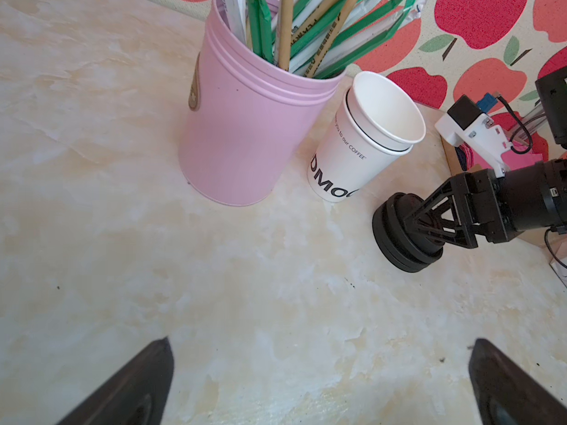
the white paper cup seen at (349, 159) approach depth from the fingertips: 23 cm
side shift to align with the white paper cup seen at (349, 159): 3 cm to the right
